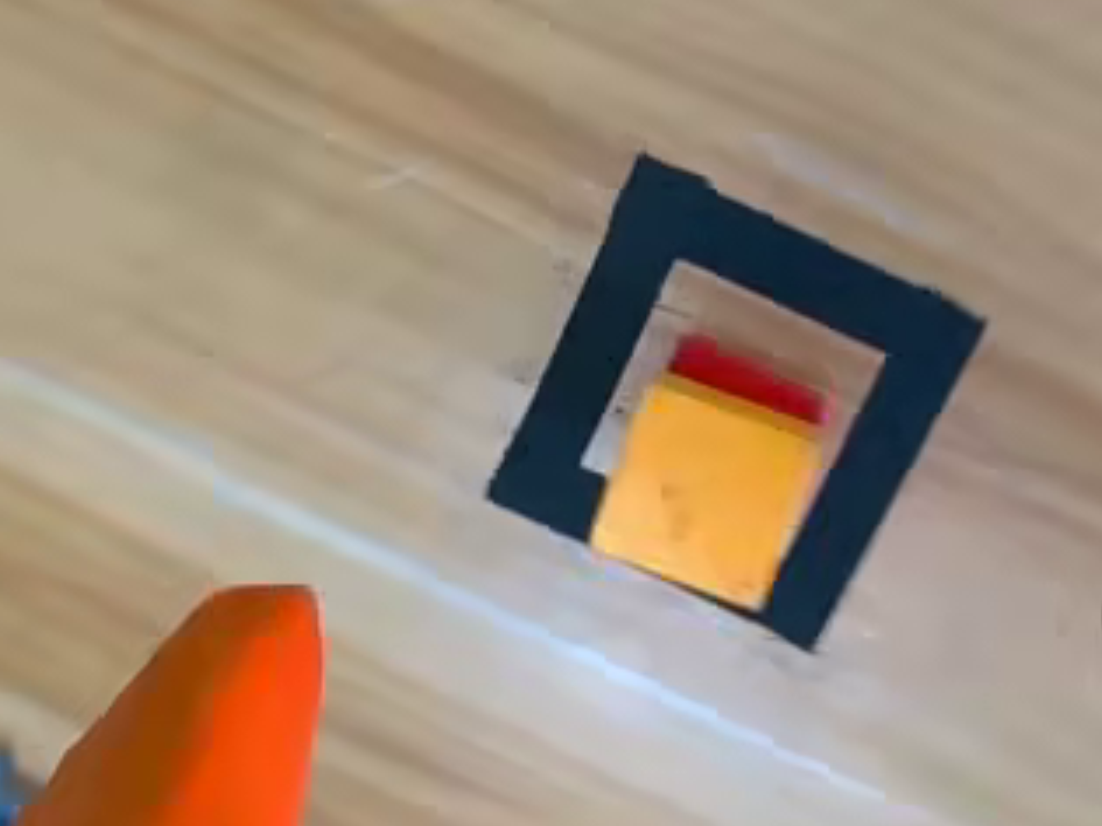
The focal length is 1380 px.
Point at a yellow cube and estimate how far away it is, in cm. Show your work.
Position in the image: (711, 481)
Edges: (675, 579), (740, 401)
Size in the image = sqrt((740 - 675)**2 + (579 - 401)**2) = 189 px
True size ~ 4.1 cm
Distance = focal length * true size / size in the image = 1380 * 4.1 / 189 = 29.9 cm
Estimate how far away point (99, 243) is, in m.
0.382
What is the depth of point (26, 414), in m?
0.393
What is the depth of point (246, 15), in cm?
36.7
